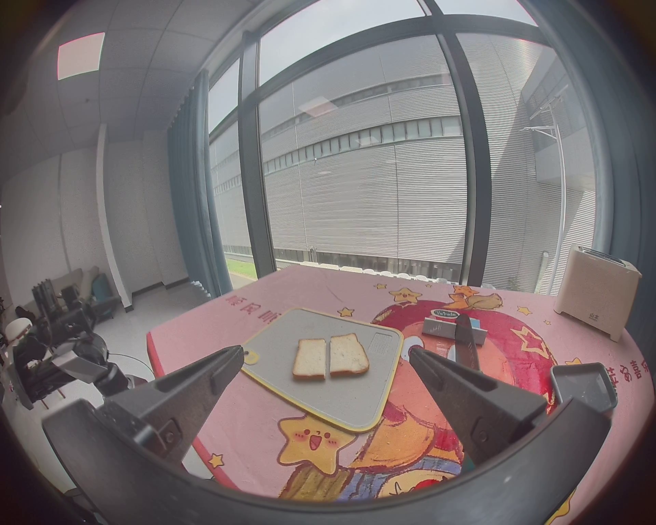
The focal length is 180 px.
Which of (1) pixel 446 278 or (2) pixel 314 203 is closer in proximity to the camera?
(1) pixel 446 278

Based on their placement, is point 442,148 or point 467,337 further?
point 442,148

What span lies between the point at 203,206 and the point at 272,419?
1836 mm

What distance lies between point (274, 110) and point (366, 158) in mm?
862

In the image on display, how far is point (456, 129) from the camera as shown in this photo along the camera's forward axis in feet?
1.866

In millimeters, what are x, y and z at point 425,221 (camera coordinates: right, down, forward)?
(476, -205, 794)

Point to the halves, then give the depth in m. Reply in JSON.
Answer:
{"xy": [311, 357], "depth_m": 0.252}

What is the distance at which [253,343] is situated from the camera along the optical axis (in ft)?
0.993

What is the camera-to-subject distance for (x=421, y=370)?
0.259 feet

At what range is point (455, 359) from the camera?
0.223 m

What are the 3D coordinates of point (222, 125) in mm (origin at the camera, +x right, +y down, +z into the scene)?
(-999, -1317, 1278)

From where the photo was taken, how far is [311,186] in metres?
1.085

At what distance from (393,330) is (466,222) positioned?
2.325 feet

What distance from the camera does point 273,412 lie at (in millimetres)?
180

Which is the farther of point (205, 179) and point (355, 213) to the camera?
point (205, 179)

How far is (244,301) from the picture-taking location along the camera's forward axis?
47.3 centimetres

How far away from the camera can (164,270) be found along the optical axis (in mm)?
2359

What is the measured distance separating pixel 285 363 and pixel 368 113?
1093mm
